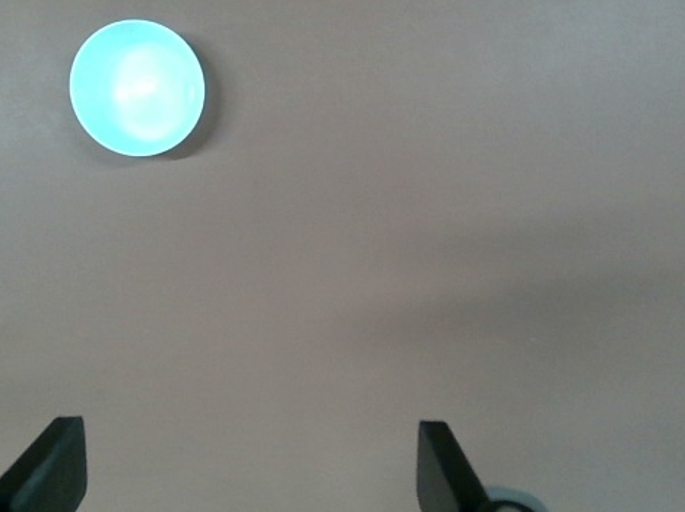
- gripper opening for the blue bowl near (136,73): 12.0 cm
